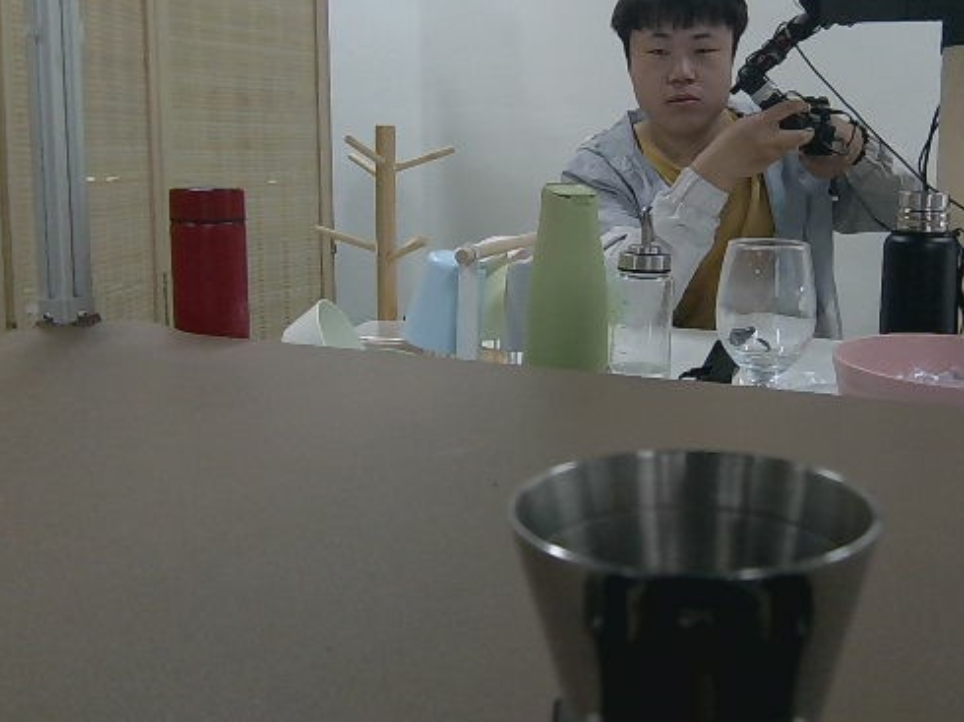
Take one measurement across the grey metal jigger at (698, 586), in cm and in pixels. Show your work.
Physical size ≈ 4.6 cm
Opposite edges: (530, 586), (858, 586)
Apparent size = 858 - 530 = 328 px
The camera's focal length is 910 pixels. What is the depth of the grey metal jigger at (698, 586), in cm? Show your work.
Distance = focal length · physical size / apparent size = 910 · 4.6 / 328 = 12.8 cm
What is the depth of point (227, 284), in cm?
81.2
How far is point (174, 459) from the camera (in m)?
0.473
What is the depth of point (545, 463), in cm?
47.5
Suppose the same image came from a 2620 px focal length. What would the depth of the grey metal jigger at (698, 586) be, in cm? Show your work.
Distance = focal length · physical size / apparent size = 2620 · 4.6 / 328 = 36.7 cm
